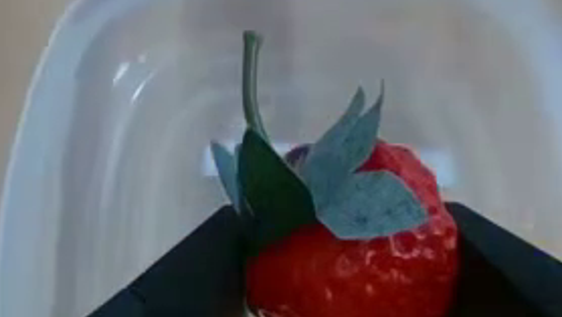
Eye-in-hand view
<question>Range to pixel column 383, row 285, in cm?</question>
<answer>8.7 cm.</answer>
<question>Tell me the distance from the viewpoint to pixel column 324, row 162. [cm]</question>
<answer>9.3 cm.</answer>
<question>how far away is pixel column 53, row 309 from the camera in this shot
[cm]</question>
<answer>21.8 cm.</answer>
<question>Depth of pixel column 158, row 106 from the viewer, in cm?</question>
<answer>24.0 cm.</answer>
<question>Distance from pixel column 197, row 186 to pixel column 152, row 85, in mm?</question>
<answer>43 mm.</answer>
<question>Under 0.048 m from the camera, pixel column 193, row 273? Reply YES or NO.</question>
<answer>NO.</answer>
